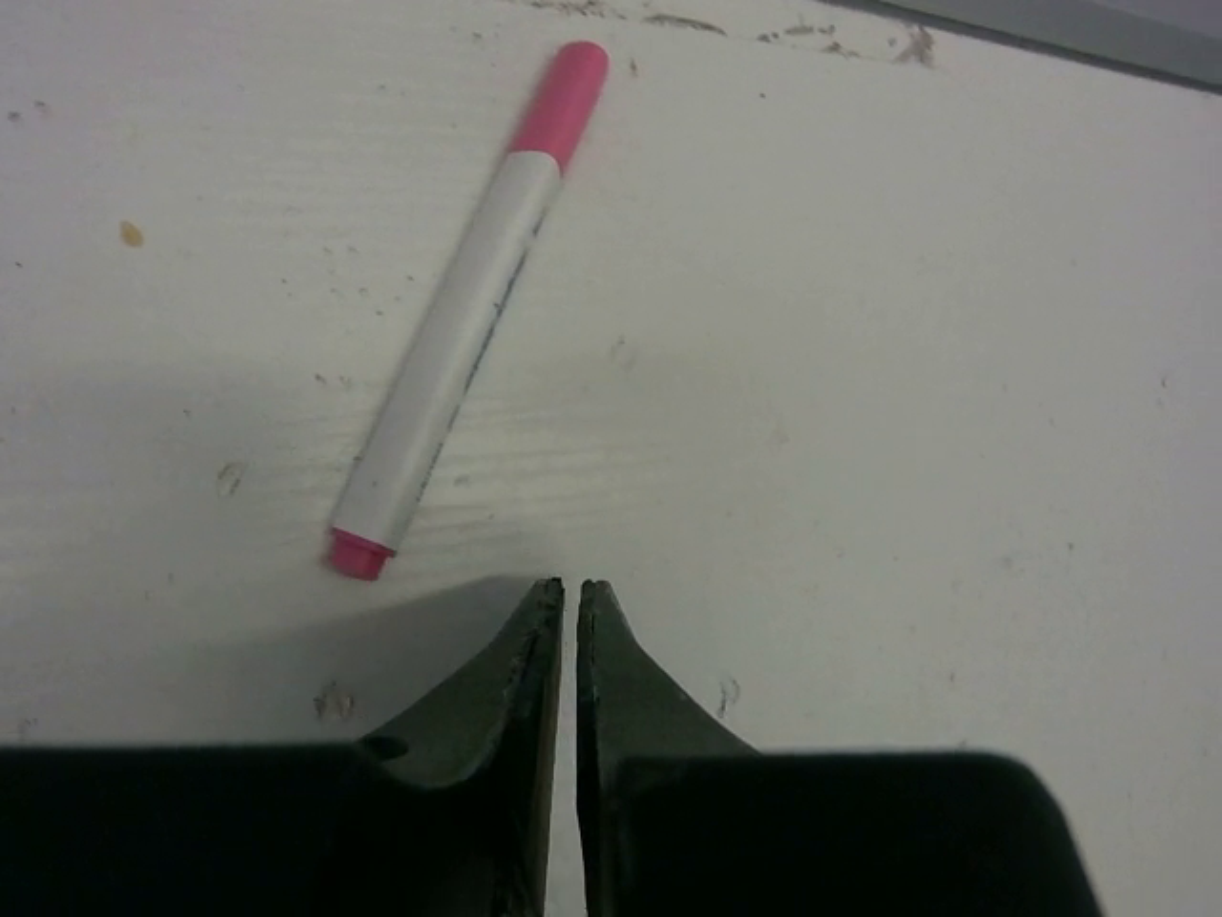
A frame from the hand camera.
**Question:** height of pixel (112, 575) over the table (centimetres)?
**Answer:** 0.0 cm

